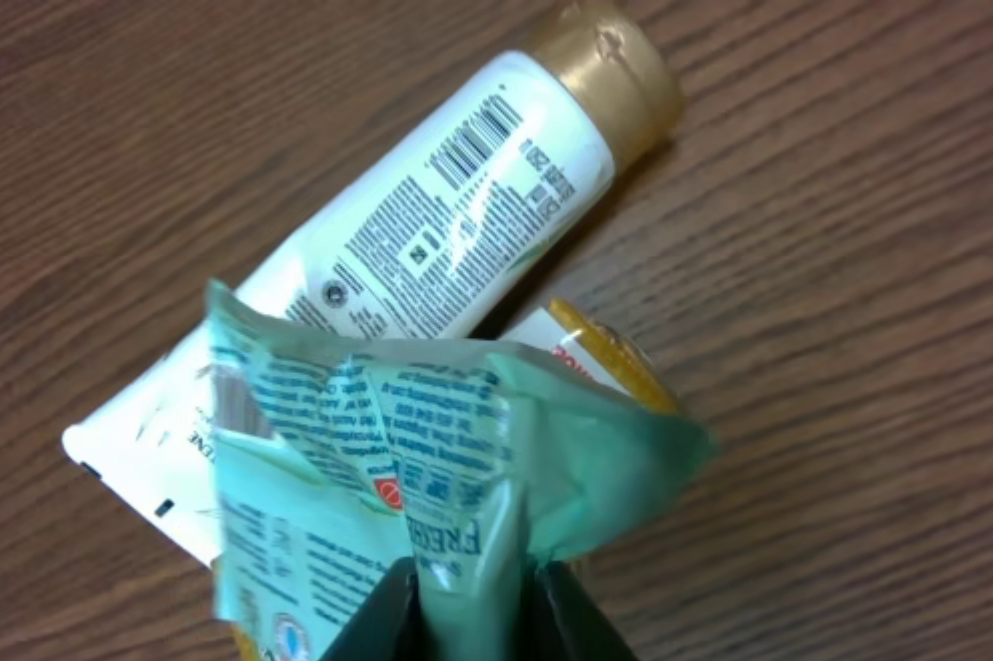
Tell me the horizontal and vertical moves to align the end effector with the barcode. (Unit: inches)
right by 0.1 inches, up by 2.2 inches
Needed: the hand-frame displacement taking the fingertips to the green packet. (Unit: inches)
left by 0.1 inches, up by 1.0 inches, back by 0.1 inches
How far into the scene is the barcode, counting from the camera? (Unit: inches)
~6.8 inches
